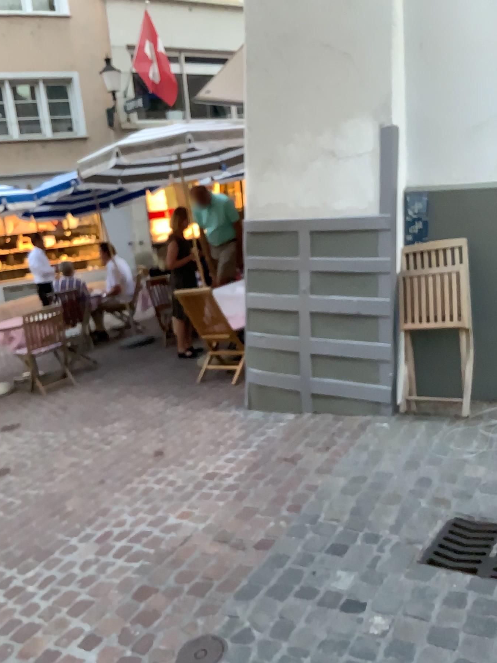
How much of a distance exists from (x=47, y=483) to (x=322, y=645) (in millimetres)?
2424

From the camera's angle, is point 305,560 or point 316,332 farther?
point 316,332

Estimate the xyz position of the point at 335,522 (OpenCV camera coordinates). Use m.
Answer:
(0.39, 0.85, 2.65)

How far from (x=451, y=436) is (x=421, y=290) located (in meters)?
0.89

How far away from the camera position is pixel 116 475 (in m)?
3.72

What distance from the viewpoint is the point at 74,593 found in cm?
255

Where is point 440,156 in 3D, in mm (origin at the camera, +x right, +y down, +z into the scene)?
(1133, -1034, 3481)

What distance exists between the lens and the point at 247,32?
3871 millimetres

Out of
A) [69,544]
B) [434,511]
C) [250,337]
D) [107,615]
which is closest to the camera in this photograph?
[107,615]

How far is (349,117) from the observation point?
3583 millimetres

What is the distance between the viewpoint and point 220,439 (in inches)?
155

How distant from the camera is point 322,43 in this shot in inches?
142

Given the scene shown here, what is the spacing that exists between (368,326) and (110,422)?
2.26 m

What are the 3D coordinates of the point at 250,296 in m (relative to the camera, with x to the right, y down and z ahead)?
(0.02, -0.25, 4.26)

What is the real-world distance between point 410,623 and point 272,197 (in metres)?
2.79

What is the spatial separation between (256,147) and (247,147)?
0.21 feet

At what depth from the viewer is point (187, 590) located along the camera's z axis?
2.39m

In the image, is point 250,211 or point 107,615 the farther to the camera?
point 250,211

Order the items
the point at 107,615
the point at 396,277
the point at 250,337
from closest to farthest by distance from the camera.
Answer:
the point at 107,615, the point at 396,277, the point at 250,337

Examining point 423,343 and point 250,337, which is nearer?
point 423,343

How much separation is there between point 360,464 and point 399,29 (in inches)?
97.3

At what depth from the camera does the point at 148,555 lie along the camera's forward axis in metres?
2.71

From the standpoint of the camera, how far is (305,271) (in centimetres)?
394
